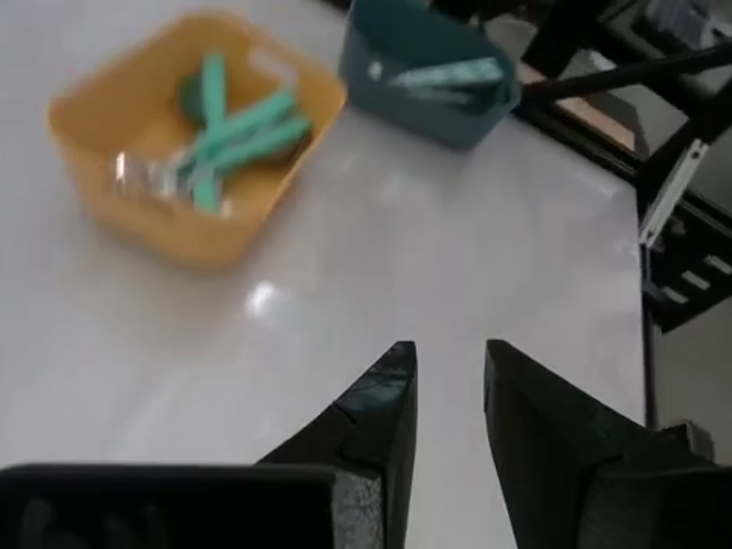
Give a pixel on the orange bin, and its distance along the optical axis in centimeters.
(x=105, y=168), 30.0 cm
